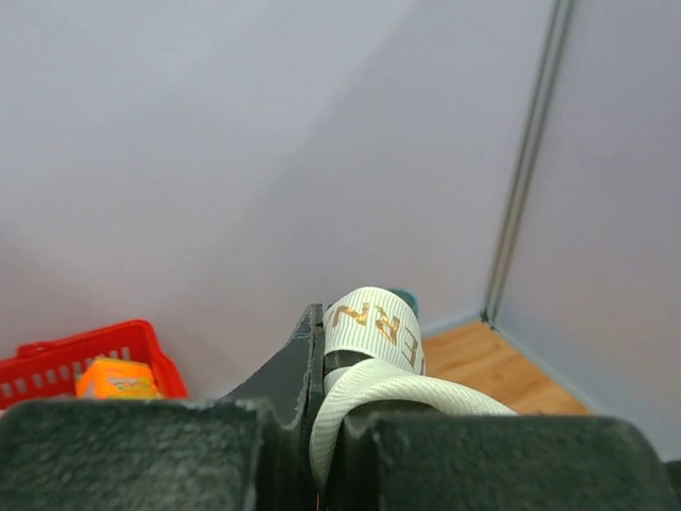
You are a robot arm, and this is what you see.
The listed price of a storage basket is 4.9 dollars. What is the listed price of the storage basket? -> The listed price of the storage basket is 4.9 dollars.
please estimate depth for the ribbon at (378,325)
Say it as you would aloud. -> eleven centimetres
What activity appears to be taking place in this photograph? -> A gripper appears to be holding or handling a pale, ribbed item with gold lettering.
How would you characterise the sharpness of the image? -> Somewhat soft and slightly blurry.
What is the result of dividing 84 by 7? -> Twelve.
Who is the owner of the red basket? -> The photograph cannot tell.
